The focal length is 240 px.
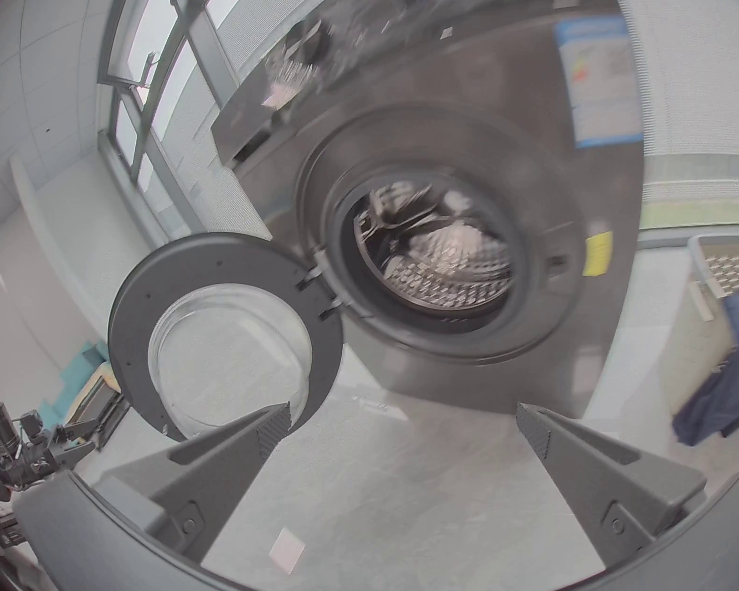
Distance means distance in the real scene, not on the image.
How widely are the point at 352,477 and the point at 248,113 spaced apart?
843 millimetres

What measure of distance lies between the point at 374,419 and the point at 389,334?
1.199ft

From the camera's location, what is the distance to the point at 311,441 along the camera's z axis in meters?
0.757

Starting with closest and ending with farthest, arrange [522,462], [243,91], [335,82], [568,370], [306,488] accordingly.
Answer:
[335,82], [243,91], [568,370], [522,462], [306,488]

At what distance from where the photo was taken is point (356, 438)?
697 millimetres

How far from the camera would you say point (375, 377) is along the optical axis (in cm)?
73.5

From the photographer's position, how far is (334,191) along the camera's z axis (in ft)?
1.083

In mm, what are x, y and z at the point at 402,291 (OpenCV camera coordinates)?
(71, -9, 526)

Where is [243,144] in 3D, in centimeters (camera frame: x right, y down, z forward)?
(-20.5, -23.4, 32.6)

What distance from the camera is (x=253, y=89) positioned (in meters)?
0.258

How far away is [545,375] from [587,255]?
10.40 inches

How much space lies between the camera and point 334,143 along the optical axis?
0.900 ft

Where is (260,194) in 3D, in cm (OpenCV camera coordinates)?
(-20.1, -18.0, 40.7)

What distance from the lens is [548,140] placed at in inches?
6.30

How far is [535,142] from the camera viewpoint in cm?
16.8

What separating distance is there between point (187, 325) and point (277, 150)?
1.015 feet

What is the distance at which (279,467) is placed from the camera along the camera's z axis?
720 millimetres

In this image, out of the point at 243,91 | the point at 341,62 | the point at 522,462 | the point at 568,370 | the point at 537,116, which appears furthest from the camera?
the point at 522,462

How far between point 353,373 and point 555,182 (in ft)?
2.875

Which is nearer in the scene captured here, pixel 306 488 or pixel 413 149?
pixel 413 149

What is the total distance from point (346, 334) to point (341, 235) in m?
0.299

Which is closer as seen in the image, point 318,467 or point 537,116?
point 537,116
